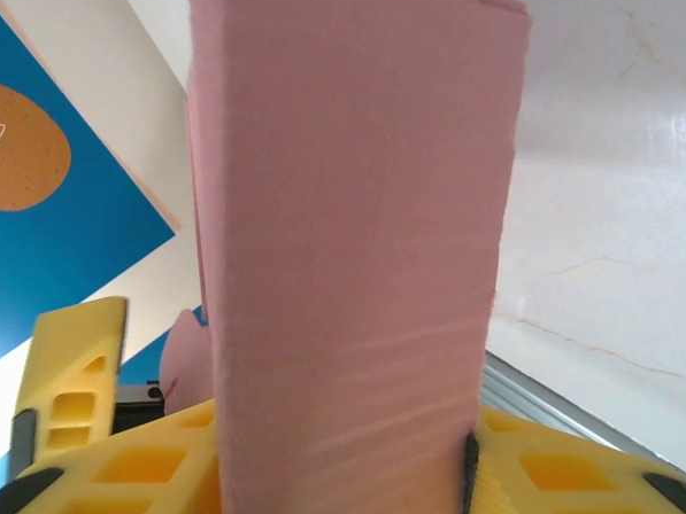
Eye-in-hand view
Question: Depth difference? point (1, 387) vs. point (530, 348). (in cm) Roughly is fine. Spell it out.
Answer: Thirty-four centimetres.

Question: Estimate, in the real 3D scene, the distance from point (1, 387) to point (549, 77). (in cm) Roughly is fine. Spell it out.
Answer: Seventy-eight centimetres.

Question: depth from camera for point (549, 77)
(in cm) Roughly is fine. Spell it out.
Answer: Fifteen centimetres.

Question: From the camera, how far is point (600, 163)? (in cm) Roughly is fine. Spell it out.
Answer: Sixteen centimetres.

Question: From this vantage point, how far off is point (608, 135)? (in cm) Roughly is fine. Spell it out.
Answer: Fifteen centimetres.

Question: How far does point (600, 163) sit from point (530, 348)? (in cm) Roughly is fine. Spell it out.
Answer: Sixteen centimetres.

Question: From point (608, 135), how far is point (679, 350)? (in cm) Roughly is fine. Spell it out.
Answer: Ten centimetres.

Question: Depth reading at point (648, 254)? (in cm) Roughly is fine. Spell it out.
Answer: Seventeen centimetres.

